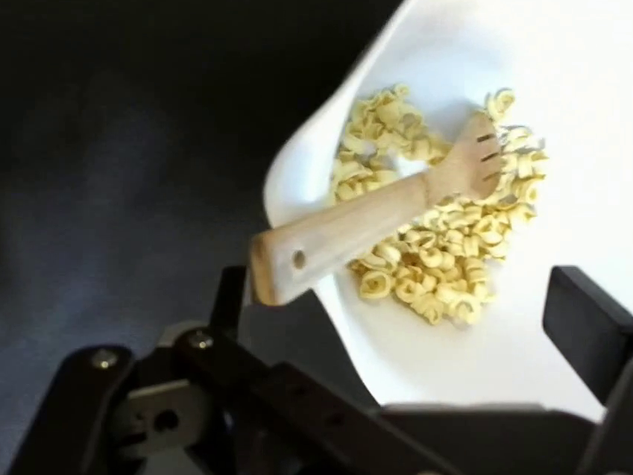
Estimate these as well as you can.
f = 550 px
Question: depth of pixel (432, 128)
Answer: 38.9cm

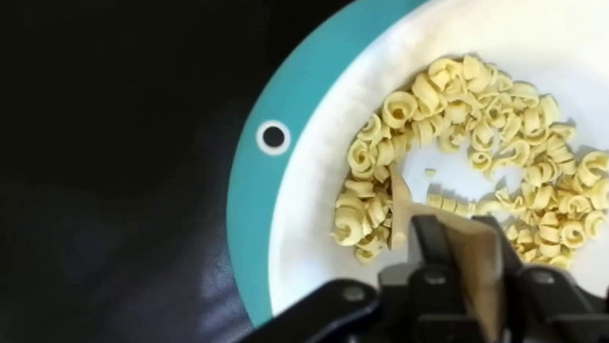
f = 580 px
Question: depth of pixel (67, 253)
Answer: 43.6cm

